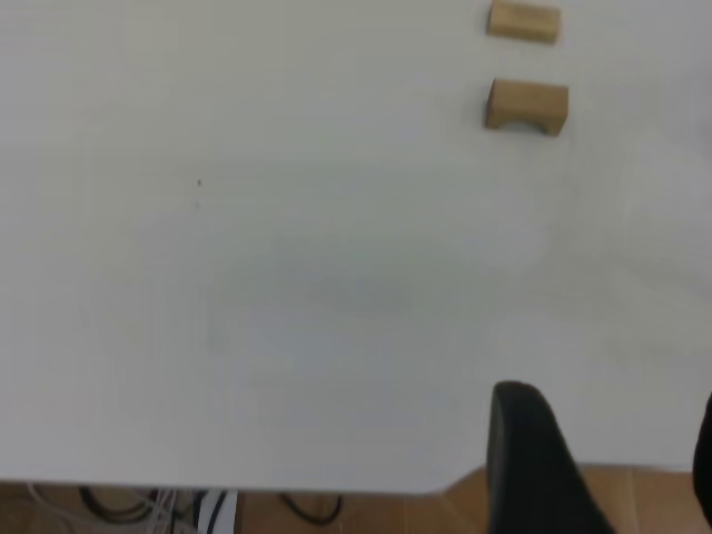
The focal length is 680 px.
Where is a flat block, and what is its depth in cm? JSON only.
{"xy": [524, 21], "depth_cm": 60.6}
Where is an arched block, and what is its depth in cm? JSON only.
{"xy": [526, 105], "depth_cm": 55.0}
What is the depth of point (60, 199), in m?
0.549
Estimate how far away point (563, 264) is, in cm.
52.6
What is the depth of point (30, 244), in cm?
53.3
